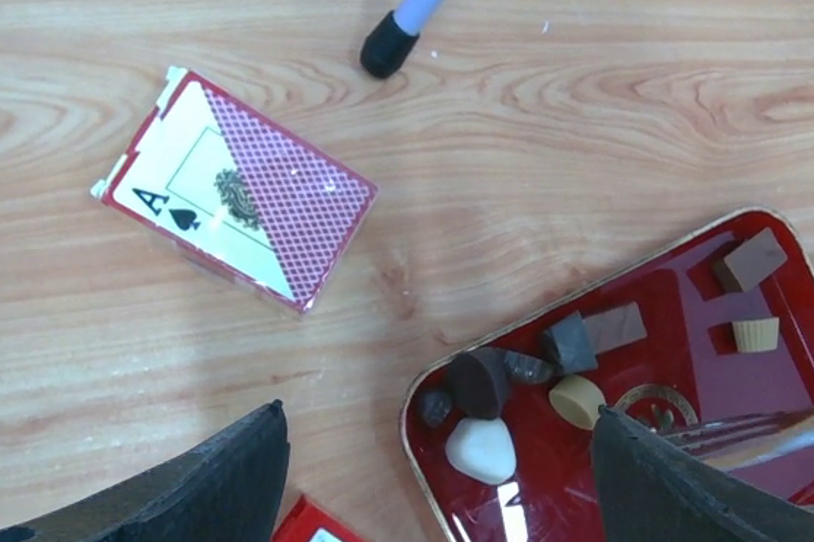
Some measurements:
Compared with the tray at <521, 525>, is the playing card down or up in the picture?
Up
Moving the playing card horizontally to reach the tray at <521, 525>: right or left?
Right
